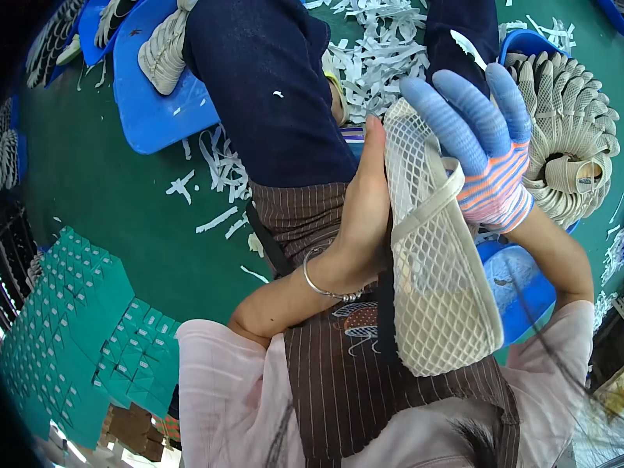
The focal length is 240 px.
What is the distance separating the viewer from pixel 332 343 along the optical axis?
0.21 m

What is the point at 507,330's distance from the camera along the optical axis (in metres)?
0.95

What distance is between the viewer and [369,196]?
14.8cm

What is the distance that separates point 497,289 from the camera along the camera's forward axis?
2.651 ft

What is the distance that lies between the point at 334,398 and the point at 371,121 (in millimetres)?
217

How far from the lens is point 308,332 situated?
0.738ft

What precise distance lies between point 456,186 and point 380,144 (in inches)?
2.57

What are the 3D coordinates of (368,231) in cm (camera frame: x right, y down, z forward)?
(3.6, -0.2, 14.9)

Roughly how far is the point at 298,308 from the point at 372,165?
159 mm

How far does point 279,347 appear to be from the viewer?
0.710ft

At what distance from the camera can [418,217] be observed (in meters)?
0.12

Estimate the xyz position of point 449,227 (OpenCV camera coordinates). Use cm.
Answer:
(7.2, -0.4, 11.2)

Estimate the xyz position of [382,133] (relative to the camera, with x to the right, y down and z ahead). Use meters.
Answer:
(0.049, -0.074, 0.158)

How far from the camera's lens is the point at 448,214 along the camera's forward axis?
115mm

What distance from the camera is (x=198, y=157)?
2.341ft
